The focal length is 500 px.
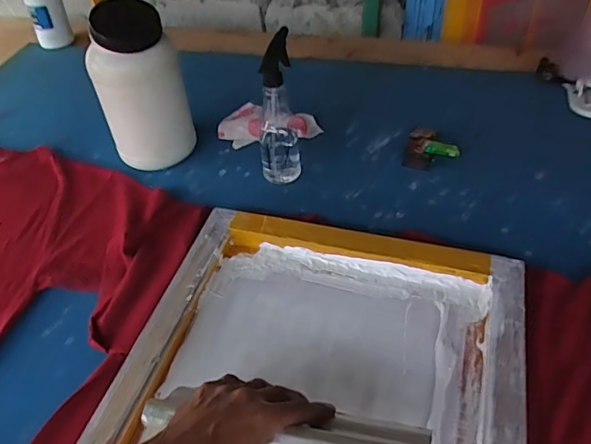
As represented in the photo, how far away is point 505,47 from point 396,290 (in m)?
0.792

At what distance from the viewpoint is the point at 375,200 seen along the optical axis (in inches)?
33.74

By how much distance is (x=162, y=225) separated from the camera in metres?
0.791

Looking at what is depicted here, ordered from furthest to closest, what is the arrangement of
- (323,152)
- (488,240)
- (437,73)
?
(437,73) > (323,152) > (488,240)

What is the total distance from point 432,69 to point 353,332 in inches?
29.63

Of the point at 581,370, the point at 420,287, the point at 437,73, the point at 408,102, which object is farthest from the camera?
the point at 437,73

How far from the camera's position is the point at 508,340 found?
24.10 inches

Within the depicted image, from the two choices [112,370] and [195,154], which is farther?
[195,154]

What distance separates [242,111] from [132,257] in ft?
1.343

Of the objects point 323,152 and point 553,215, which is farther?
point 323,152

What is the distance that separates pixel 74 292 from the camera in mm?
736

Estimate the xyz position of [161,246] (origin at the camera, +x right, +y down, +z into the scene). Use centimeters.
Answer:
(-20.7, 3.8, 76.7)

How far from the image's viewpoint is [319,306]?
700 millimetres

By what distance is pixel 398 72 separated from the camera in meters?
1.173

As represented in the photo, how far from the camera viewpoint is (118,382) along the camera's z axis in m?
0.598

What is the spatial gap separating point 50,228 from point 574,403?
0.800 m

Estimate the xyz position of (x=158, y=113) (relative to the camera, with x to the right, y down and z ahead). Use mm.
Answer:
(-246, -195, 894)

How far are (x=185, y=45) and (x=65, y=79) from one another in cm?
34.5

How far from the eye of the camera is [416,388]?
1.984 feet

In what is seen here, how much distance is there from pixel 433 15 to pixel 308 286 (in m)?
0.952

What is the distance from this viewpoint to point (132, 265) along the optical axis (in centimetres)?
74.7

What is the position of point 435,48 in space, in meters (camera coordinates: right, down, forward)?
(0.341, -0.421, 1.236)

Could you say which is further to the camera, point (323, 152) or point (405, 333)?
point (323, 152)
